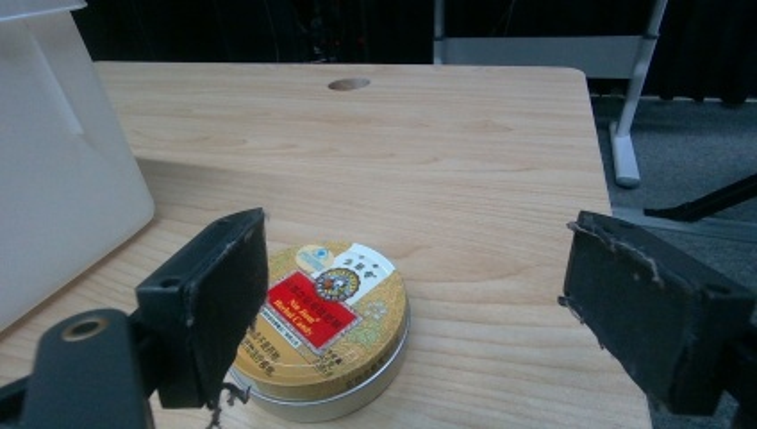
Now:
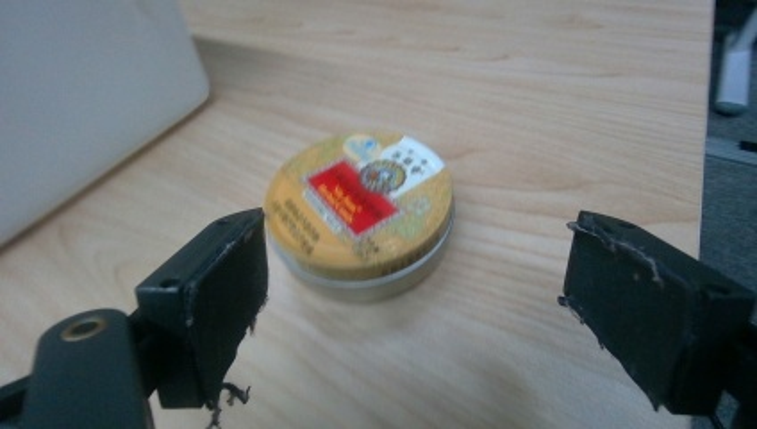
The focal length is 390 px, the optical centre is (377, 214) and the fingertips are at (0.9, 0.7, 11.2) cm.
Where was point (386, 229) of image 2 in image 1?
[346, 338]
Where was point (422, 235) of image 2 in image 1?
[382, 339]
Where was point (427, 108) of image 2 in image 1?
[372, 211]
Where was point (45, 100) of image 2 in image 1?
out of view
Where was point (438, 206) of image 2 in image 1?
[394, 308]
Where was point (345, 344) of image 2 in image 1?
out of view
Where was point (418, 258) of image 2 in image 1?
[381, 364]
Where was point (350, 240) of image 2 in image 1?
[311, 354]
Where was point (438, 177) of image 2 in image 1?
[390, 279]
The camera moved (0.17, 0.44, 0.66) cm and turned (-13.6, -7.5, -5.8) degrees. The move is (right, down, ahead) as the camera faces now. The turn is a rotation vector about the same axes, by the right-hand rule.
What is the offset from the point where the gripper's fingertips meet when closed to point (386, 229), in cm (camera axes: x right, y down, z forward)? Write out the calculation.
In image 1: (346, 338)
Lens distortion: small, but the parallax is too slight for a reliable depth
Depth ~ 13.0 cm
Right of the camera = (x - centre x) * depth / focal length = (386 - 377) * 13.0 / 390 = 0.3 cm
Down from the camera = (y - centre y) * depth / focal length = (229 - 214) * 13.0 / 390 = 0.5 cm
Offset = (right, down, depth) - fingertips = (0.3, 0.5, 13.0) - (0.9, 0.7, 11.2) = (-0.6, -0.2, 1.8) cm
Would the fingertips close on that exact spot? no
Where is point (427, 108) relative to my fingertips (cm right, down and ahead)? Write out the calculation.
In image 1: (372, 211)
Lens distortion: small, but the parallax is too slight for a reliable depth
Depth ~ 21.7 cm
Right of the camera = (x - centre x) * depth / focal length = (427 - 377) * 21.7 / 390 = 2.8 cm
Down from the camera = (y - centre y) * depth / focal length = (108 - 214) * 21.7 / 390 = -5.9 cm
Offset = (right, down, depth) - fingertips = (2.8, -5.9, 21.7) - (0.9, 0.7, 11.2) = (1.9, -6.6, 10.5) cm
Would the fingertips close on that exact spot? no
